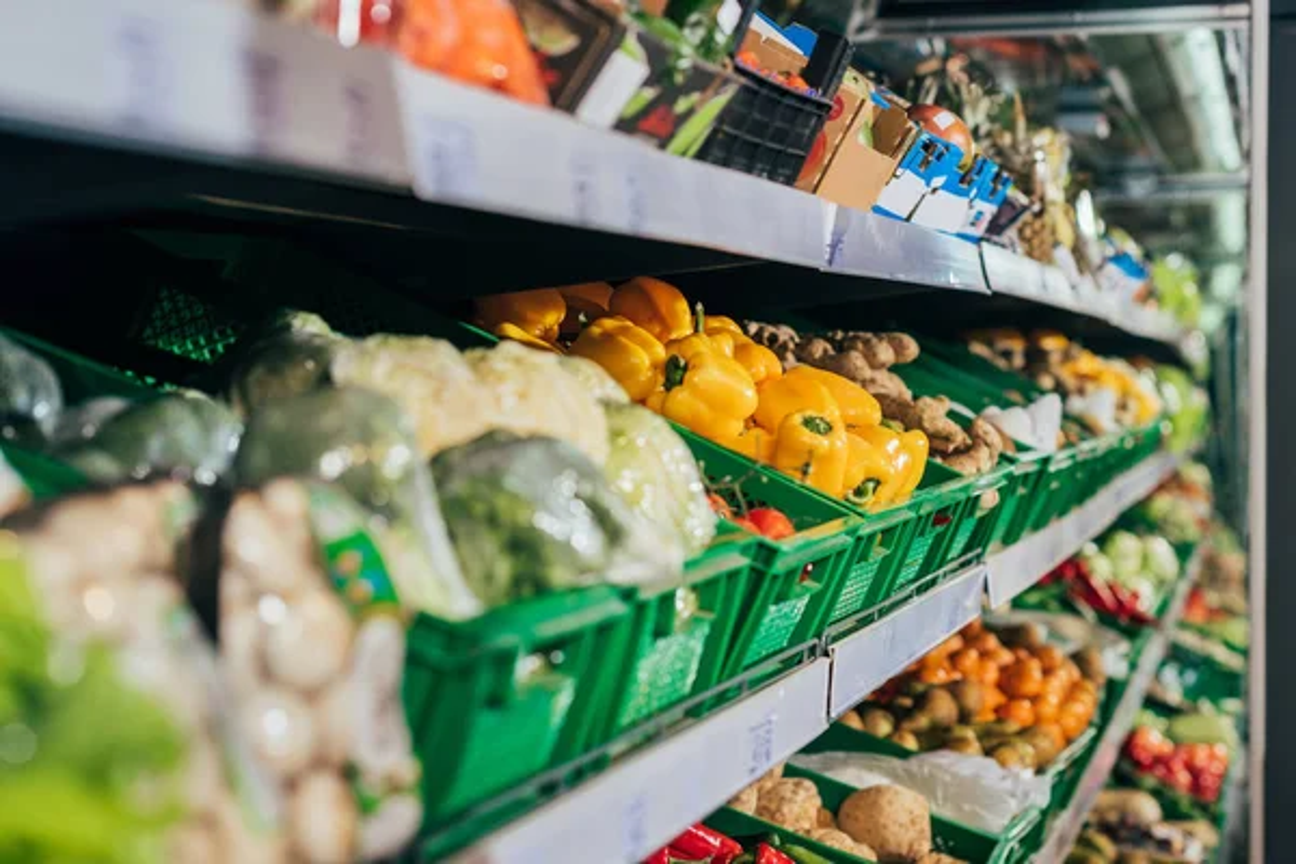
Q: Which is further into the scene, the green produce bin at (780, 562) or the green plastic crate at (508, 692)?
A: green produce bin
